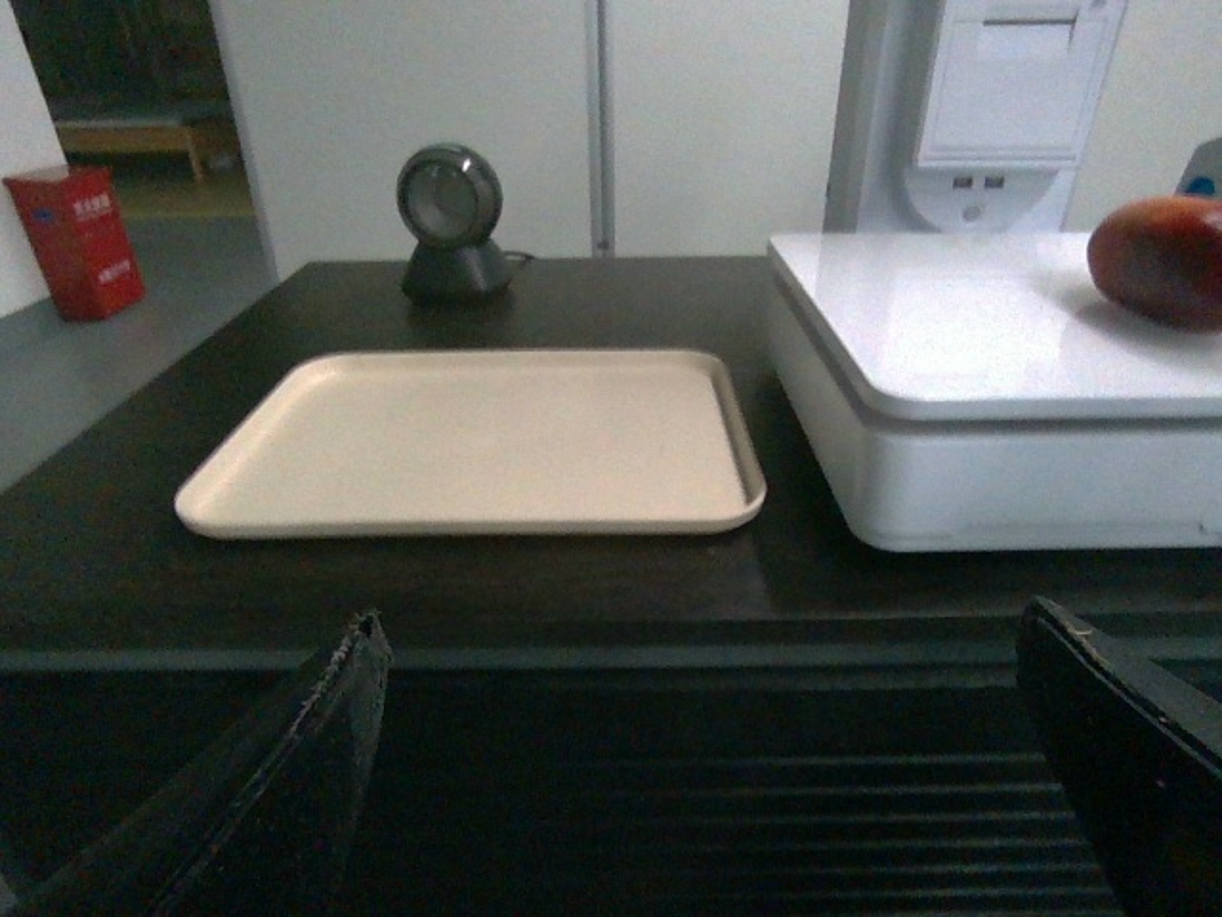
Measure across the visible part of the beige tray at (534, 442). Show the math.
True size ≈ 30.5 cm
Edge pixels: (219, 447), (746, 439)
Size in the image = √((746 − 219)² + (447 − 439)²) = 527 px
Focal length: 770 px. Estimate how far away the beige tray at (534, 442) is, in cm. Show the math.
Depth = focal length × true size ÷ size in the image = 770 × 30.5 ÷ 527 = 44.6 cm
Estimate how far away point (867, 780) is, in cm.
36.8
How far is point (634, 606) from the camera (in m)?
0.339
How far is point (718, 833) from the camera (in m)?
0.382
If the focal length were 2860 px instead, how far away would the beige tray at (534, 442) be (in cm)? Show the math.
Depth = focal length × true size ÷ size in the image = 2860 × 30.5 ÷ 527 = 165.5 cm
